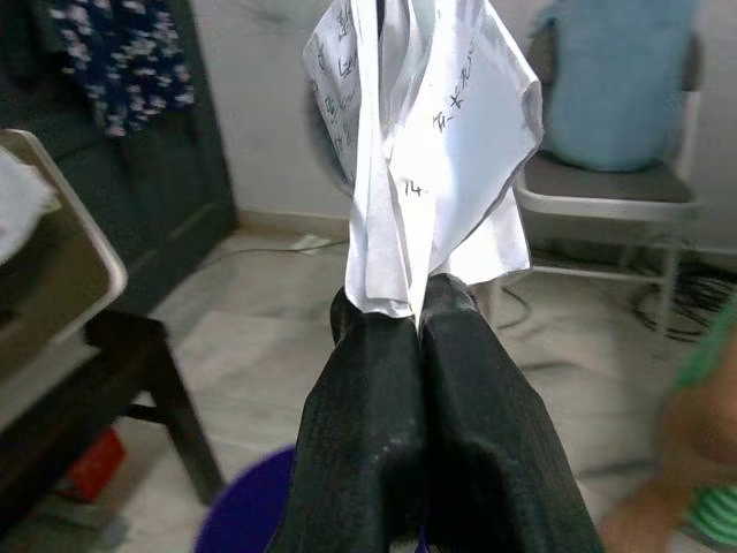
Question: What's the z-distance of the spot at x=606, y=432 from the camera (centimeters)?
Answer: 94.1 centimeters.

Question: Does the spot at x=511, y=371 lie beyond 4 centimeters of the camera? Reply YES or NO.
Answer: YES.

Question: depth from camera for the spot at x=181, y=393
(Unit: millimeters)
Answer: 750 millimeters.

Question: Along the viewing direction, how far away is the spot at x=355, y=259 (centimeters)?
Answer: 7.8 centimeters.

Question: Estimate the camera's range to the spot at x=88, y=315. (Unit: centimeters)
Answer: 51.3 centimeters.

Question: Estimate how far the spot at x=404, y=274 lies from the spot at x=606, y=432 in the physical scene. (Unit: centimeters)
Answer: 103.9 centimeters.

